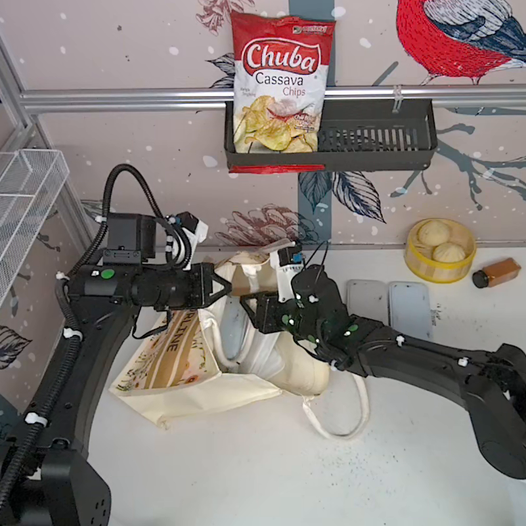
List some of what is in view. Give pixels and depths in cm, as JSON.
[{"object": "red Chuba cassava chips bag", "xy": [284, 64], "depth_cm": 84.5}, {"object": "small brown bottle", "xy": [507, 270], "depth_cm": 114.3}]
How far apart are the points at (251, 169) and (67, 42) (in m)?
0.41
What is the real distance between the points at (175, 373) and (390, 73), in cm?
70.7
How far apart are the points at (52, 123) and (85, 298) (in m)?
0.64
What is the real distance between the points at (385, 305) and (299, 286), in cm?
41.7
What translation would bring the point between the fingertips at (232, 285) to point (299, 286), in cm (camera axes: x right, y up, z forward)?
11.1, -0.1, -8.1
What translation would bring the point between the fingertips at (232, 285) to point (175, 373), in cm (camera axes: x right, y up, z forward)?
-9.7, -14.8, 0.5
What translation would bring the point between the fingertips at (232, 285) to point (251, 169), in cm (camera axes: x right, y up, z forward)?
1.7, 23.0, 14.7
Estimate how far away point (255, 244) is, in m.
1.26
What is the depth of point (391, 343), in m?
0.66
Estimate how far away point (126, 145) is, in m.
1.05
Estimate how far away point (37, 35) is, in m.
0.86
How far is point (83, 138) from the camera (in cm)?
102.8
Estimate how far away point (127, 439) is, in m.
0.91
